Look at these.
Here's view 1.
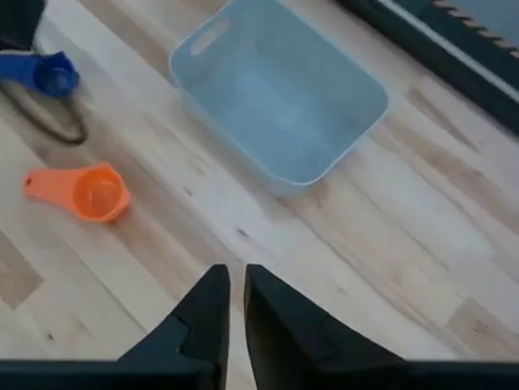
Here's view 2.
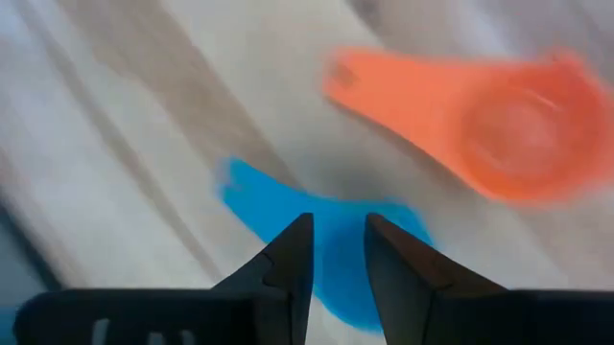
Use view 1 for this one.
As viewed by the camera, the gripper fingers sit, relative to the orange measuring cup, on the right.
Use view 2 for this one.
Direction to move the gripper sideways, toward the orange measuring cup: right.
